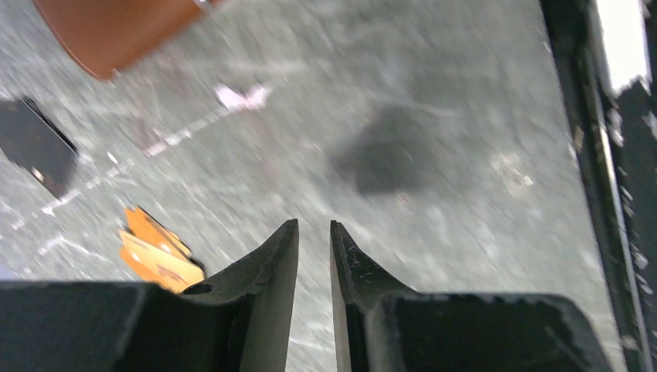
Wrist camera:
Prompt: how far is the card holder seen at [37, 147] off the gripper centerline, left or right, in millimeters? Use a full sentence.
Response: The TCP must translate sideways to align with the card holder seen at [37, 147], by 225 millimeters left.

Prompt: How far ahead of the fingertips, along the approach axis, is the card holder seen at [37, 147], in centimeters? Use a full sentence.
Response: Along the gripper's pointing direction, the card holder seen at [37, 147] lies ahead of the fingertips by 10.7 centimeters.

